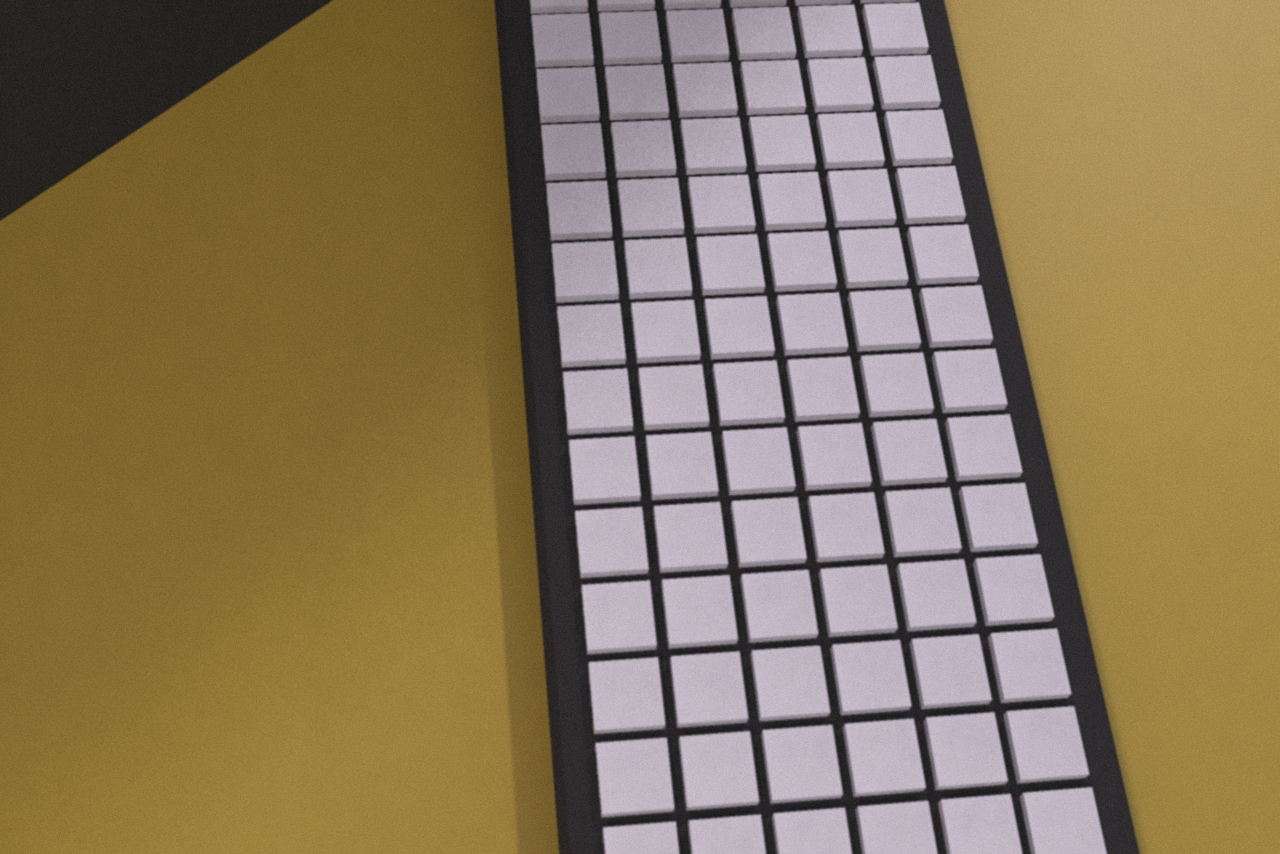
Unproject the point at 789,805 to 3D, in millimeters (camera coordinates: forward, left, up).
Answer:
(375, -33, -85)

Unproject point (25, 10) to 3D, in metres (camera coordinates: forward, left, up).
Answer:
(0.400, 0.147, 0.100)

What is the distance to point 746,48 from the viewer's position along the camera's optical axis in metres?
0.468

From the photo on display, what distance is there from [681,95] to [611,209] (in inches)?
1.61

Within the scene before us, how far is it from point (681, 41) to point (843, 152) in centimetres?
5.6

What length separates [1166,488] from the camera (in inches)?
17.05

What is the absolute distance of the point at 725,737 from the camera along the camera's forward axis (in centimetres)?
37.8

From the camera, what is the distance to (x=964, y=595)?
1.304 ft

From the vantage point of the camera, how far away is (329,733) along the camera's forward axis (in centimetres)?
39.0

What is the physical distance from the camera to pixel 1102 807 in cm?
37.9

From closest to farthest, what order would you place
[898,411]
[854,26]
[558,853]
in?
[558,853], [898,411], [854,26]

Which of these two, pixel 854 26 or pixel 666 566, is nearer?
pixel 666 566

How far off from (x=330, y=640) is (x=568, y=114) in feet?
0.511

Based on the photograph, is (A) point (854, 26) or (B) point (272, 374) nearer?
(B) point (272, 374)

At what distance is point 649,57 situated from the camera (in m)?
0.465

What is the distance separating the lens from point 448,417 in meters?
0.429

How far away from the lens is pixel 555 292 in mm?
431

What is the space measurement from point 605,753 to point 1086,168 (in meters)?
0.225

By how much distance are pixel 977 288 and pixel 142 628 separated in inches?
8.91

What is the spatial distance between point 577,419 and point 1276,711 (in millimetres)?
185

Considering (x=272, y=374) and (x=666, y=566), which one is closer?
(x=666, y=566)

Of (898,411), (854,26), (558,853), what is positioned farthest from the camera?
(854,26)

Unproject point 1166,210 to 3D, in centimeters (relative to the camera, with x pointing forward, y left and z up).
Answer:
(47.3, -14.9, 6.1)
